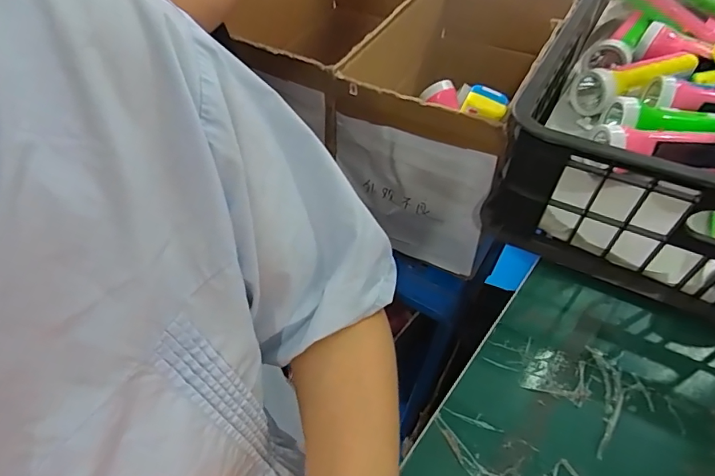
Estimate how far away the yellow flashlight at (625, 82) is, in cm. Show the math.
Endpoints: (573, 109), (695, 55)
Real span: about 16.8 cm
Span in pixels = sqrt((695 - 573)^2 + (109 - 55)^2) = 133 px
Focal length: about 450 px
Distance = focal length * real span / span in pixels = 450 * 16.8 / 133 = 56.8 cm
